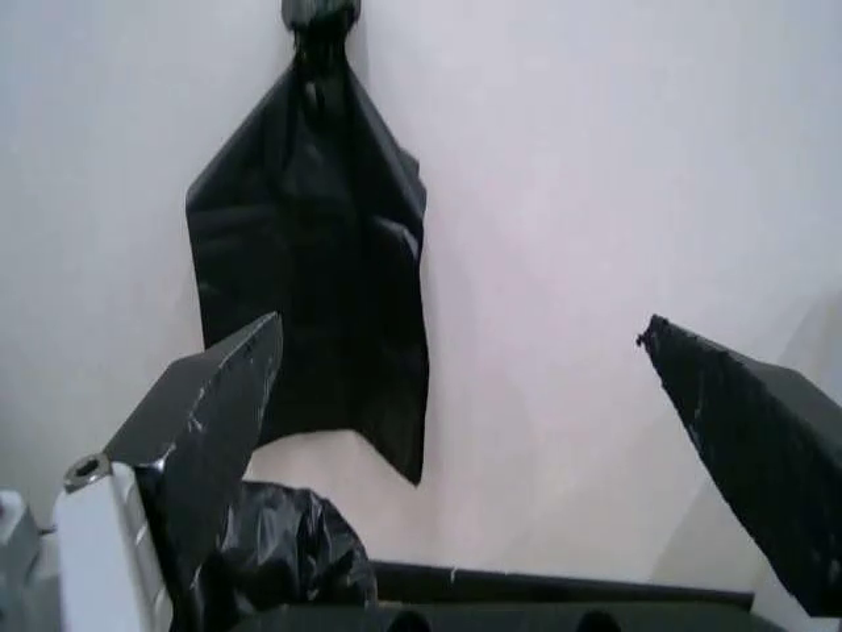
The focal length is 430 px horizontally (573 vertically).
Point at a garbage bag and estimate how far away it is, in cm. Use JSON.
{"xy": [305, 211], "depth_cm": 49.3}
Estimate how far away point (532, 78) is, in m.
0.458
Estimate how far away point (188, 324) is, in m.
0.556
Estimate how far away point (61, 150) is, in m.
0.510
